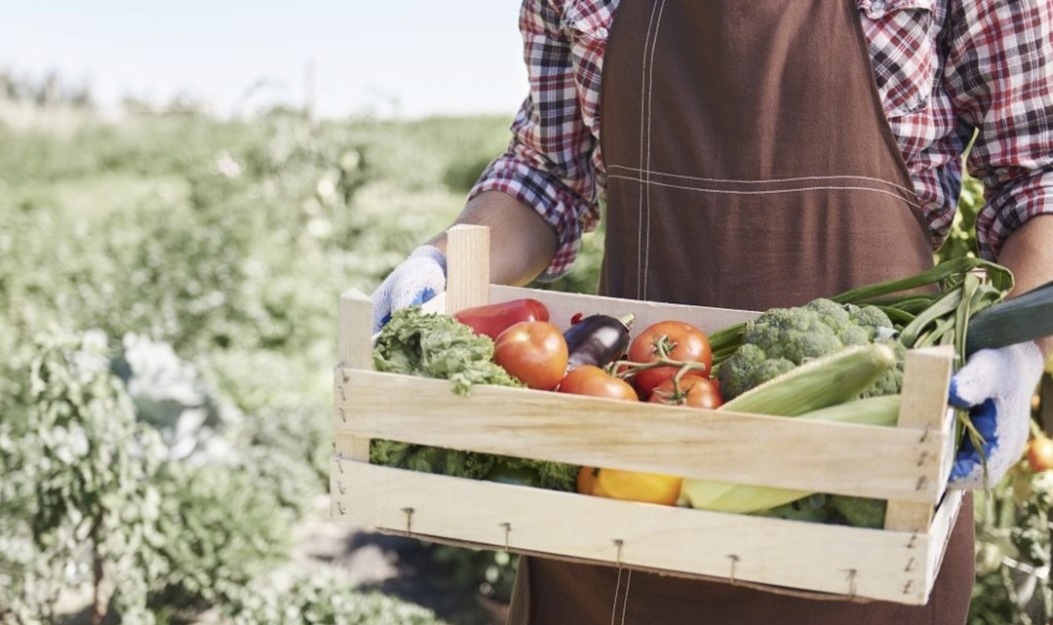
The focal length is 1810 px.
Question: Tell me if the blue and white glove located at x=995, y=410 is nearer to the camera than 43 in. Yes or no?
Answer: No

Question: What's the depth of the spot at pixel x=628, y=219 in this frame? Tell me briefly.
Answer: From the viewpoint of this photo, the spot at pixel x=628, y=219 is 171.2 cm away.

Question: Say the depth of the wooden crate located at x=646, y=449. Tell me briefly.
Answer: The distance between the lens and the wooden crate located at x=646, y=449 is 133.1 cm.

